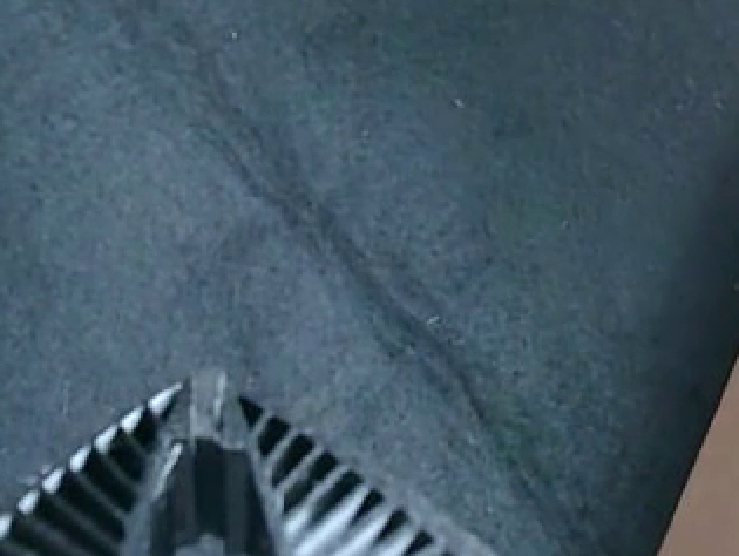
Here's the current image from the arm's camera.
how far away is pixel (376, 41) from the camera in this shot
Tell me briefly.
The picture puts pixel (376, 41) at a depth of 34.5 centimetres.
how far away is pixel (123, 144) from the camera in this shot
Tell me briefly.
The picture puts pixel (123, 144) at a depth of 28.8 centimetres.
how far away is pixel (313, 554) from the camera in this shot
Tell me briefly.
The picture puts pixel (313, 554) at a depth of 10.2 centimetres.
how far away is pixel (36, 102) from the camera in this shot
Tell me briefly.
The picture puts pixel (36, 102) at a depth of 28.1 centimetres.
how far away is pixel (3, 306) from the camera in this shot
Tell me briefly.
The picture puts pixel (3, 306) at a depth of 26.3 centimetres.
